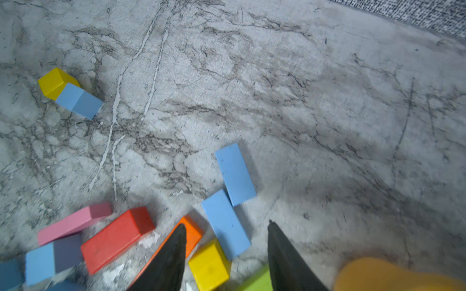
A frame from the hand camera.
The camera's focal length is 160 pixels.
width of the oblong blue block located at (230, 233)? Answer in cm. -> 2.9
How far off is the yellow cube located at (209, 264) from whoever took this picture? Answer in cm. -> 15.5
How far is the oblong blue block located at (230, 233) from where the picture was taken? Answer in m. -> 0.172
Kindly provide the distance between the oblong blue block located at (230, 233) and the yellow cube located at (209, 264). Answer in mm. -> 32
